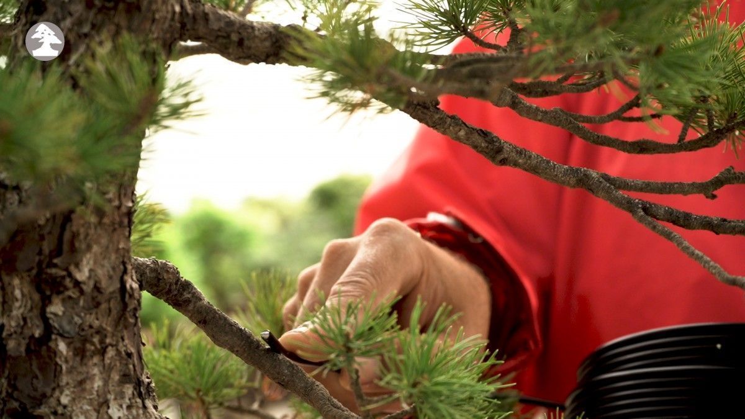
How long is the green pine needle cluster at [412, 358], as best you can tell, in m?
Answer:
Around 0.125 m.
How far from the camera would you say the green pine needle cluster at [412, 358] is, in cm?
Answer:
Around 62.4 cm.
